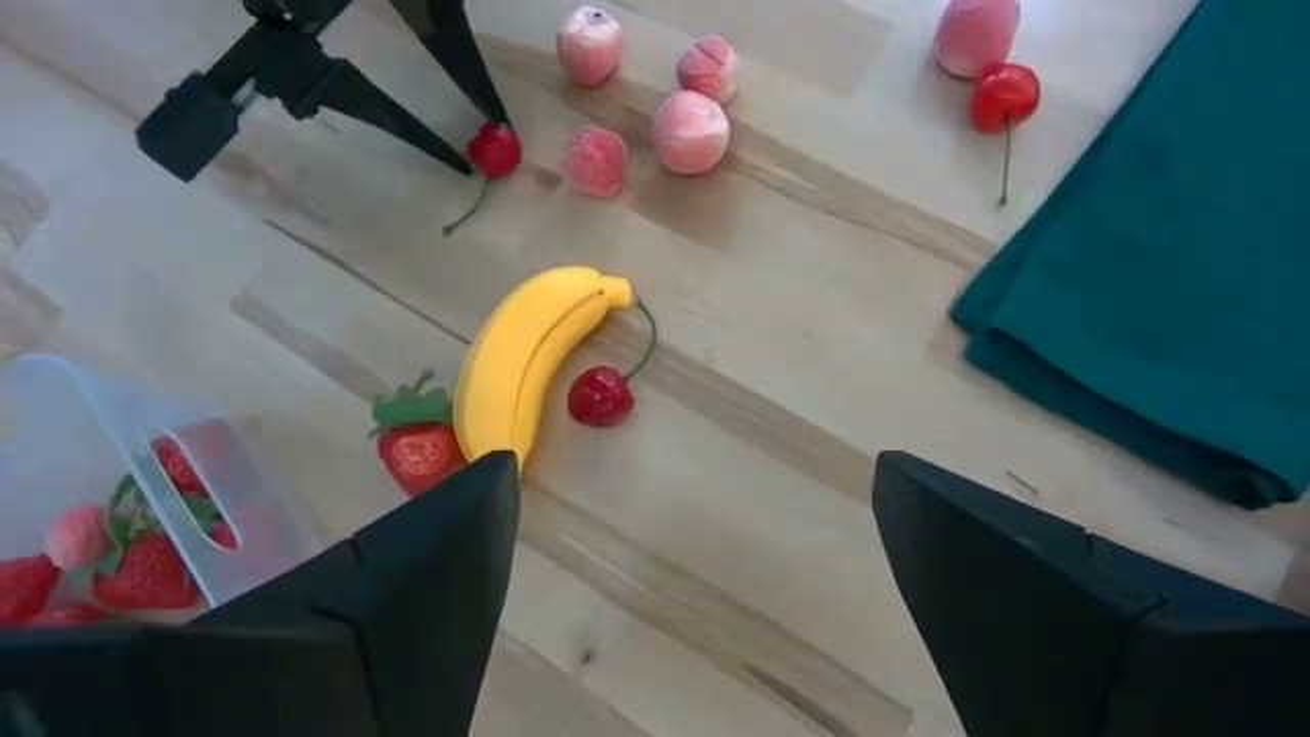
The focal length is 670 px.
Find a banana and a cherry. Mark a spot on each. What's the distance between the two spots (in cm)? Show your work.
Banana: pixel (553, 310), depth ≈ 25.9 cm
Cherry: pixel (602, 400), depth ≈ 25.8 cm
Difference across the image ≈ 4.0 cm
Depth difference = 25.9 − 25.8 = 0.1 cm
Total distance = √(difference across the image² + depth difference²) = √(4.0² + 0.1²) = 4.0 cm
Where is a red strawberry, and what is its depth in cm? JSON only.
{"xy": [37, 570], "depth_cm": 27.6}
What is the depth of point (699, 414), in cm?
26.9
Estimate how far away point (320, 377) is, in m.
0.30
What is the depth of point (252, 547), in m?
0.24
